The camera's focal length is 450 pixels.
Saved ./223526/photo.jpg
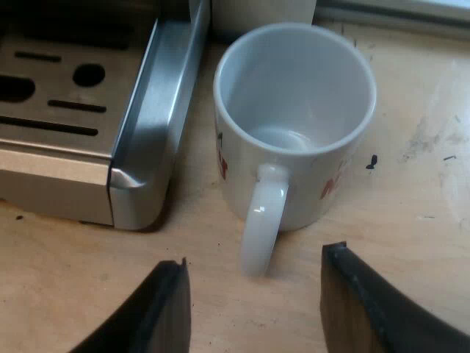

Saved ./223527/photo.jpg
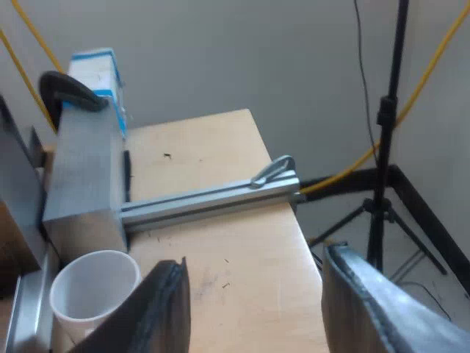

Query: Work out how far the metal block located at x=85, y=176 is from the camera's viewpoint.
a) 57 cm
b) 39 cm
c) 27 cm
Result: a) 57 cm
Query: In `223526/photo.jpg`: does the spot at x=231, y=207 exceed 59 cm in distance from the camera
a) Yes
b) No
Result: b) No
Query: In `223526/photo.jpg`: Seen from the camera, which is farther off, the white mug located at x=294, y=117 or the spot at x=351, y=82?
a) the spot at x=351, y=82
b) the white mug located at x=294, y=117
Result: b) the white mug located at x=294, y=117
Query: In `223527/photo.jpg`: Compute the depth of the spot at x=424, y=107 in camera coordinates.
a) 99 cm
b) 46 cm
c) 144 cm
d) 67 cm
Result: c) 144 cm
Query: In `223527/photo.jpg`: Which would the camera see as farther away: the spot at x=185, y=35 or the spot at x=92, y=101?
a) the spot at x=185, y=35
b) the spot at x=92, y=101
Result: a) the spot at x=185, y=35
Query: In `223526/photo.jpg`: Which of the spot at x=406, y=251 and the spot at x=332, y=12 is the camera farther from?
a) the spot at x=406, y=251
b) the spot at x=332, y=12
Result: b) the spot at x=332, y=12
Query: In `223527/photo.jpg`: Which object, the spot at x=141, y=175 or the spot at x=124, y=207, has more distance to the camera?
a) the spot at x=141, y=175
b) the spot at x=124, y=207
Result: a) the spot at x=141, y=175
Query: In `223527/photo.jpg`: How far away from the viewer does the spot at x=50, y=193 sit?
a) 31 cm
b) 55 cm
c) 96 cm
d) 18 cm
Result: b) 55 cm
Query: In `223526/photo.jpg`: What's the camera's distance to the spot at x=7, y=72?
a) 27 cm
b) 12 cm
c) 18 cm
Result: a) 27 cm
